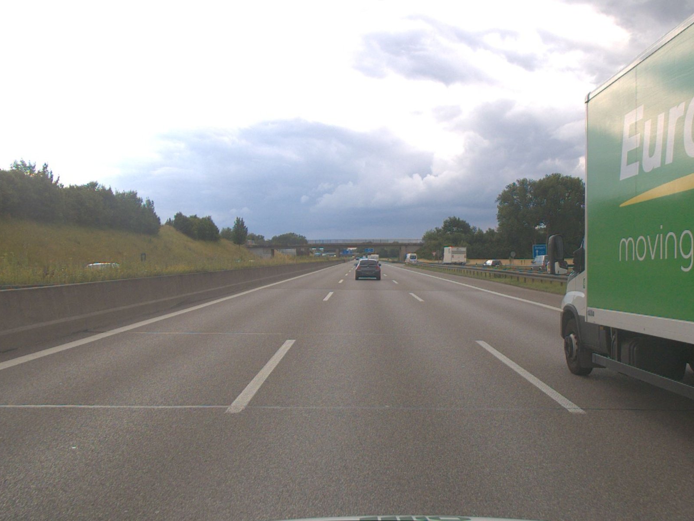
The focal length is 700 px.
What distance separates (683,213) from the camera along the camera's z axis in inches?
223

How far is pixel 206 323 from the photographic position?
16.1 meters

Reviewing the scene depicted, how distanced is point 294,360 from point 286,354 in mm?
750

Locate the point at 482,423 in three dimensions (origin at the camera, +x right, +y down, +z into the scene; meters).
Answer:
(1.28, 1.46, 6.57)

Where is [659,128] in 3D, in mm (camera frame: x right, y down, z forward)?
(2781, -1114, 6107)

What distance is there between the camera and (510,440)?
586 centimetres

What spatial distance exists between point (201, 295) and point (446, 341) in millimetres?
13486

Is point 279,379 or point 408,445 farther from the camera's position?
point 279,379

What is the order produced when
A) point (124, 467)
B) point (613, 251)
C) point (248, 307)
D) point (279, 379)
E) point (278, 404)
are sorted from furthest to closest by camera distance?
point (248, 307), point (279, 379), point (613, 251), point (278, 404), point (124, 467)

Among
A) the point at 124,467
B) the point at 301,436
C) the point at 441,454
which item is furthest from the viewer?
the point at 301,436

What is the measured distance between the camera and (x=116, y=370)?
9.41m

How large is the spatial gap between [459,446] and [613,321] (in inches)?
123

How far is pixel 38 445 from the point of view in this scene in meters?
5.84

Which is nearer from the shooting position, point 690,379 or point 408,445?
point 408,445

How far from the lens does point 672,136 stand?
5886 millimetres

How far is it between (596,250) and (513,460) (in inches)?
135

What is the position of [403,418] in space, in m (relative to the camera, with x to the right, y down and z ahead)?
(0.54, 1.43, 6.62)

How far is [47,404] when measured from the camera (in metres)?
7.48

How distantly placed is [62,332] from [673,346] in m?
10.8

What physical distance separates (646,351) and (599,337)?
1.33 metres

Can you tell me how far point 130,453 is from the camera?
5535mm

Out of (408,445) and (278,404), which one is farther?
(278,404)

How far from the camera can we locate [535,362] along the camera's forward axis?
10207mm
